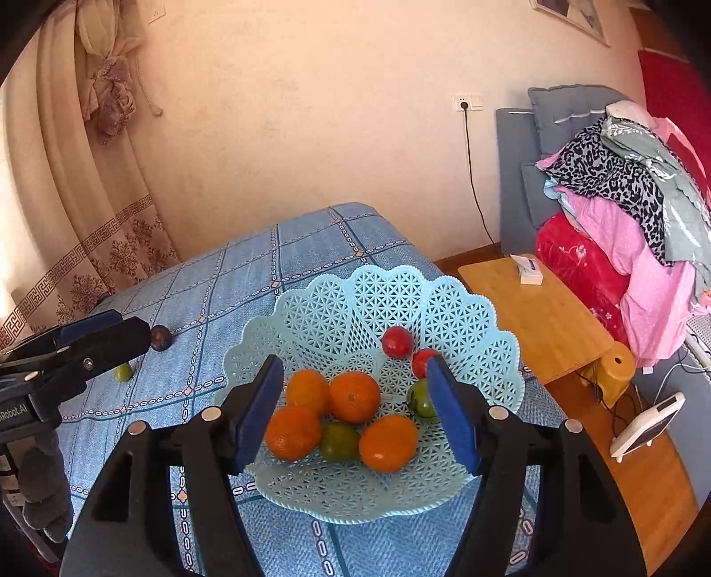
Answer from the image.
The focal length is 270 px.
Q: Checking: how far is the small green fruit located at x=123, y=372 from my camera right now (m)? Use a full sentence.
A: The estimated depth of the small green fruit located at x=123, y=372 from the camera is 0.278 m.
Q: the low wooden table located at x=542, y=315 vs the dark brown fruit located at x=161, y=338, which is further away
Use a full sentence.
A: Comparing how far the low wooden table located at x=542, y=315 and the dark brown fruit located at x=161, y=338 are from the camera, the farther is the low wooden table.
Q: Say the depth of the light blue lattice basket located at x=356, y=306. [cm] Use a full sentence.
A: The camera sees the light blue lattice basket located at x=356, y=306 at a depth of 26.5 cm.
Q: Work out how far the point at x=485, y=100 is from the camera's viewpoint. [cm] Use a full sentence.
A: In camera coordinates, the point at x=485, y=100 has a depth of 100.3 cm.
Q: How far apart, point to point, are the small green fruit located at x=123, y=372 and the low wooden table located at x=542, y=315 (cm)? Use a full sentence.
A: The low wooden table located at x=542, y=315 lies at a distance from the small green fruit located at x=123, y=372 of about 106.9 cm.
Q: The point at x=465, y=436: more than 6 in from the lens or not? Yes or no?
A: no
